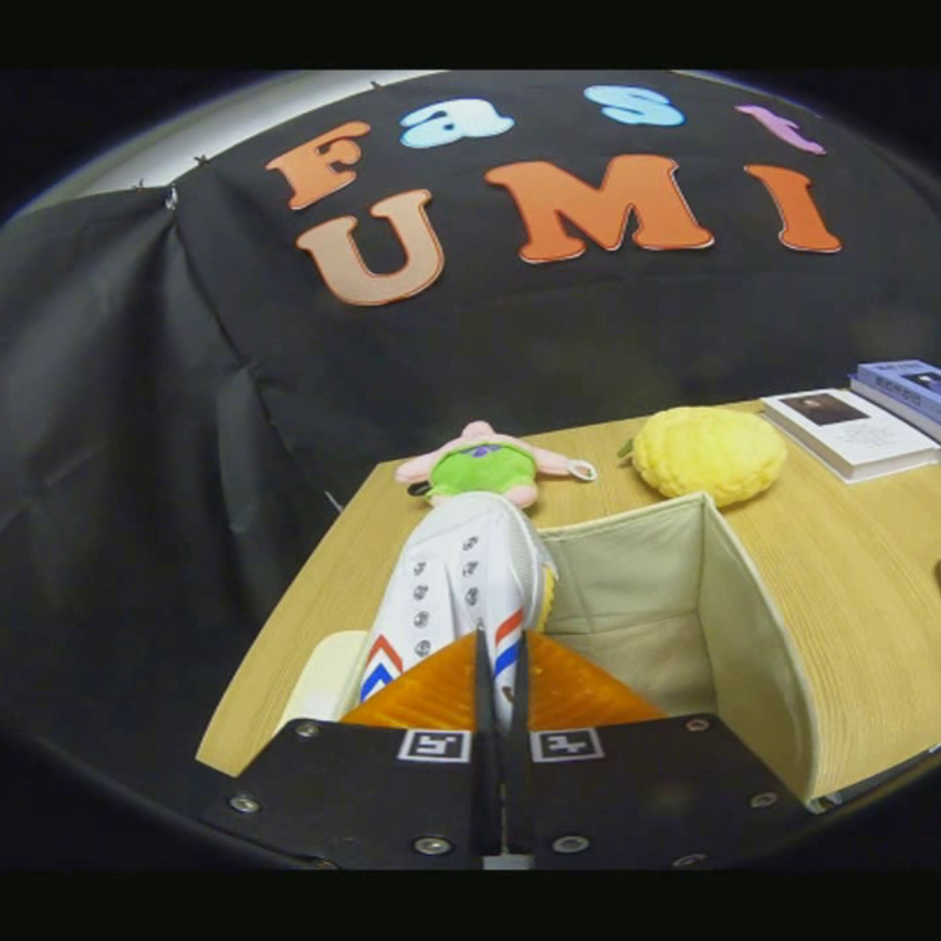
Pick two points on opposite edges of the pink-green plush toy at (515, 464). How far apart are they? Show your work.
Physical size: about 25.0 cm
Edge pixels: (406, 461), (594, 467)
Size in pixels = sqrt((594 - 406)^2 + (467 - 461)^2) = 188 px
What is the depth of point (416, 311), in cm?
59.9
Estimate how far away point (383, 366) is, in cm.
65.6
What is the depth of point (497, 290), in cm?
56.6
